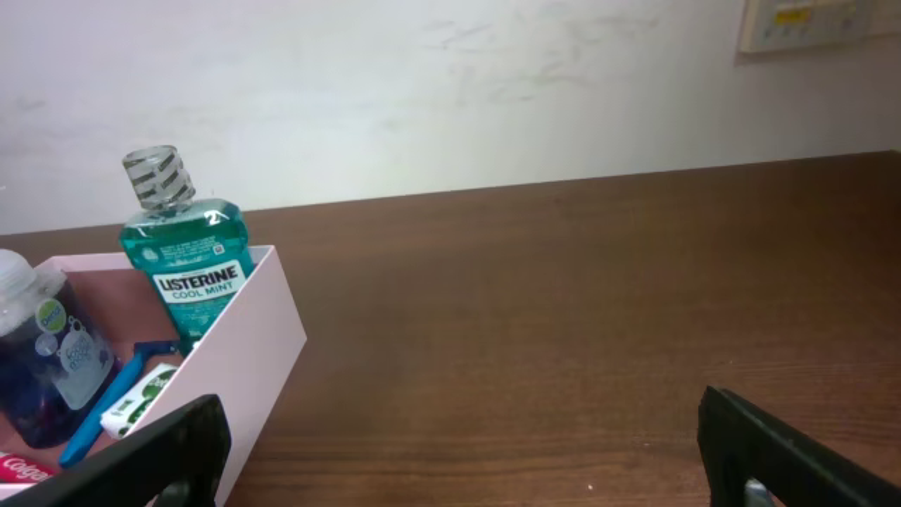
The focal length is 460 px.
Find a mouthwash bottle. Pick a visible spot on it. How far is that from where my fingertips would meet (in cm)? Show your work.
Where the fingertips would meet: at (445, 420), depth ≈ 9.5 cm
Mouthwash bottle: at (183, 238), depth ≈ 29.9 cm
Ahead = object depth − fingertip depth = 29.9 − 9.5 = 20.4 cm
Right of the fingertips ≈ -17.3 cm
Down from the fingertips ≈ -4.4 cm
Distance = √(ahead² + right² + down²) = √(20.4² + (-17.3)² + (-4.4)²) = 27.1 cm
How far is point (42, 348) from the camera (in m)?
0.297
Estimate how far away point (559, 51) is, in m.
0.537
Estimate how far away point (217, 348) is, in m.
0.269
